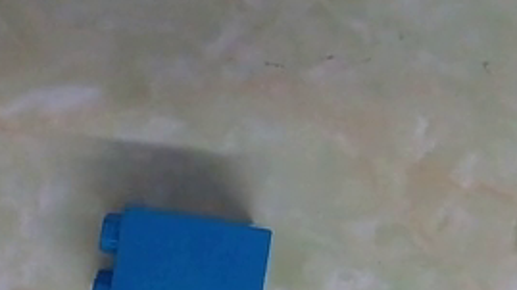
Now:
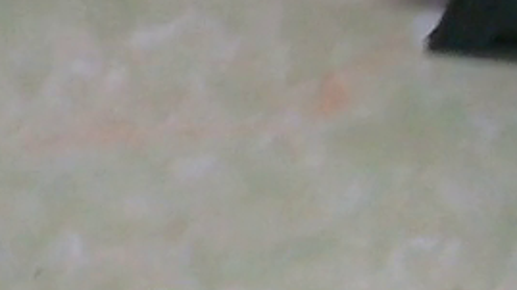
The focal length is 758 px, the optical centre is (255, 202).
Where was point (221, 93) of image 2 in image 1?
out of view
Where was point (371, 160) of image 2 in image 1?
out of view
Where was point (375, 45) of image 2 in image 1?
out of view
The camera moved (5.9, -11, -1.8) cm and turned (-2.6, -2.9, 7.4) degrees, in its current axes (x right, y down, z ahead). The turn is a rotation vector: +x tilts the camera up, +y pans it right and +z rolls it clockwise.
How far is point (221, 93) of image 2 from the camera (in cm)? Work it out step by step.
In image 1: out of view, so can't triangulate
Depth by eye ≈ 24.0 cm
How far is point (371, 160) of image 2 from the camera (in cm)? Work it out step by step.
In image 1: out of view, so can't triangulate
Depth by eye ≈ 24.6 cm
